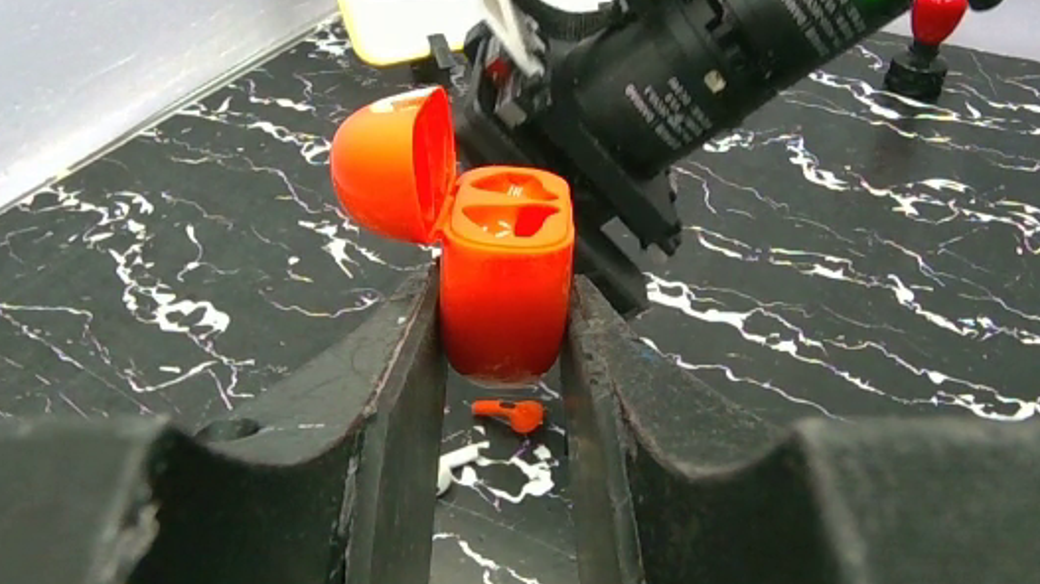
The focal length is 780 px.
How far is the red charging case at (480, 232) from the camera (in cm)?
12.1
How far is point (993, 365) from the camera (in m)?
0.372
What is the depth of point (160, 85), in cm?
59.6
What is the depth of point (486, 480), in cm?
32.9
